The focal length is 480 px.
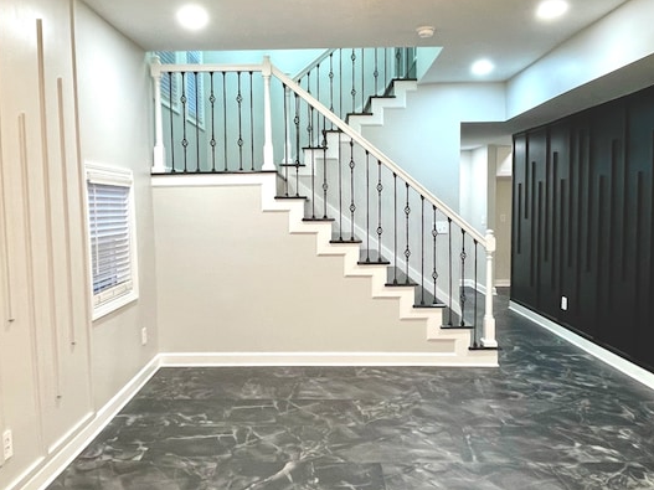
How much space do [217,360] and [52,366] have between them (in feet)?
6.20

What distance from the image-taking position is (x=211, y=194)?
4190mm

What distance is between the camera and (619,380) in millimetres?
3943

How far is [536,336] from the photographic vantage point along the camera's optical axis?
5.21m

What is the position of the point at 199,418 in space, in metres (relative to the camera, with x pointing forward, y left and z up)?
(3.21, 0.86, -1.17)

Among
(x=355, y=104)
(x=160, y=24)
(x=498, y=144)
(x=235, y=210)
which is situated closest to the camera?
(x=160, y=24)

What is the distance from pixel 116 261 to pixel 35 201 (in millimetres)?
1116

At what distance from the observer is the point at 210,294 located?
14.0ft

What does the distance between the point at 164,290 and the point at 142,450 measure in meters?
1.71

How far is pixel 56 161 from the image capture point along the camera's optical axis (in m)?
2.59

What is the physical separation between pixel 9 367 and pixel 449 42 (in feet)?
12.0

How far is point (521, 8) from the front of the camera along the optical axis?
10.3 ft

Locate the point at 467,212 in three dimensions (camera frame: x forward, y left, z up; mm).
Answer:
(8816, -2566, 595)

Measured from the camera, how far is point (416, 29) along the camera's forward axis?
346cm

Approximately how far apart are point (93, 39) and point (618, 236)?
14.5ft

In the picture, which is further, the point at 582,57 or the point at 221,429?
the point at 582,57

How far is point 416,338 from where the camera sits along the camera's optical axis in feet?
14.1

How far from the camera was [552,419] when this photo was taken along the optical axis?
10.5ft

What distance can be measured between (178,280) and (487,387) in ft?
9.01

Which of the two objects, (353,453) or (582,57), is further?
(582,57)

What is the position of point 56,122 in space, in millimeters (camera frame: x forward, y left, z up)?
(2596, 1507, 684)

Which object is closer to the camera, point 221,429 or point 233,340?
point 221,429

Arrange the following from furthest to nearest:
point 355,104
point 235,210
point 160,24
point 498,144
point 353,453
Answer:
point 498,144 → point 355,104 → point 235,210 → point 160,24 → point 353,453
